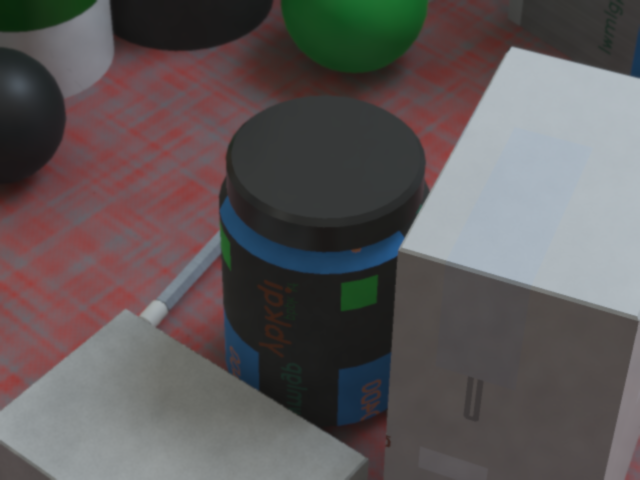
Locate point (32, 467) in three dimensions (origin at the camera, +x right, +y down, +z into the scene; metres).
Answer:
(-0.096, 0.076, 0.522)

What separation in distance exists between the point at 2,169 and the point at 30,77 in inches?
1.53

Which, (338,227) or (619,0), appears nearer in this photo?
(338,227)

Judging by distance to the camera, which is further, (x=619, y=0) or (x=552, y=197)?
(x=619, y=0)

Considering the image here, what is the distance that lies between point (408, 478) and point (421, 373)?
0.160ft

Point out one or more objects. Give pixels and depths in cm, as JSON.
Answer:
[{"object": "jar", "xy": [317, 252], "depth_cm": 50.6}]

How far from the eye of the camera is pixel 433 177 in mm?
667

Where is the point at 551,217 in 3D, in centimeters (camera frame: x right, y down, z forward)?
(6.3, -0.6, 42.3)

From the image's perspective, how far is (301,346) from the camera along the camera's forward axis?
1.743 feet

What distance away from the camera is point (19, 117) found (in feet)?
2.048

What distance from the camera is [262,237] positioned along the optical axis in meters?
0.512

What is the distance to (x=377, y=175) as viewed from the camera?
20.12 inches

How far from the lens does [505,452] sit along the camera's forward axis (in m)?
0.451

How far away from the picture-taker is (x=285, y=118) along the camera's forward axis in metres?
0.532

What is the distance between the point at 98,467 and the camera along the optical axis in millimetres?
521

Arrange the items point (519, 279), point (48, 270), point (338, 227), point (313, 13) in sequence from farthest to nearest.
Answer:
point (313, 13) > point (48, 270) > point (338, 227) > point (519, 279)

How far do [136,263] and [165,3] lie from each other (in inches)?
5.68

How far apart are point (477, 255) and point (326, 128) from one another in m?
0.130
